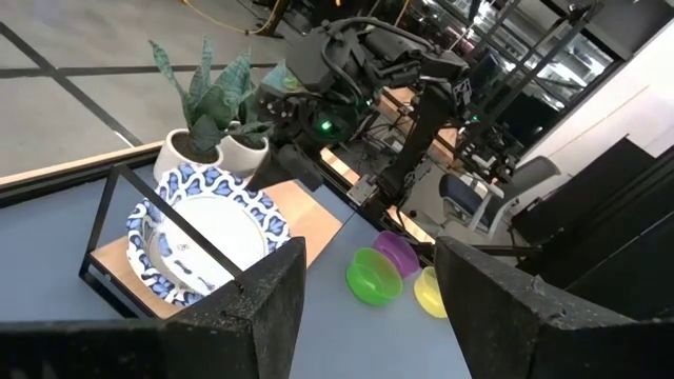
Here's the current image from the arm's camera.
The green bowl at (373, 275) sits 68.0 centimeters from the camera.
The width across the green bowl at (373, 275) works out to 10.7 centimeters.
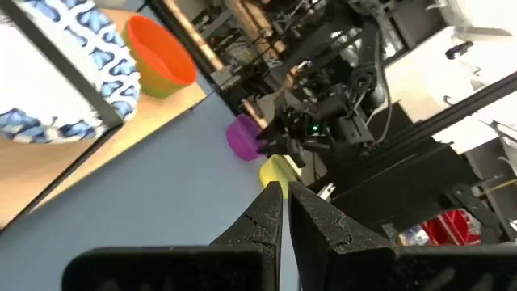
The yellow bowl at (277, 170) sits 69.6 centimeters from the camera.
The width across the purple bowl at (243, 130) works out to 8.7 centimeters.
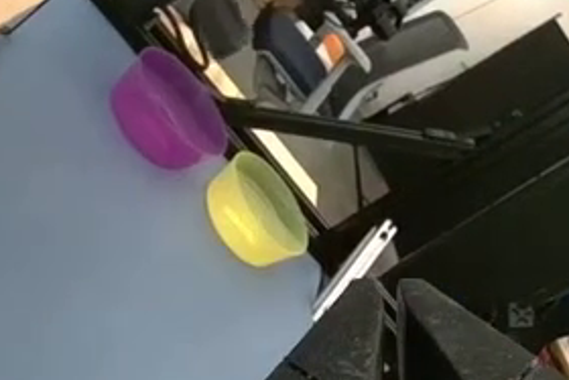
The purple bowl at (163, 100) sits 62.5 centimeters from the camera.
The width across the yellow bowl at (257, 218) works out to 11.4 centimeters.
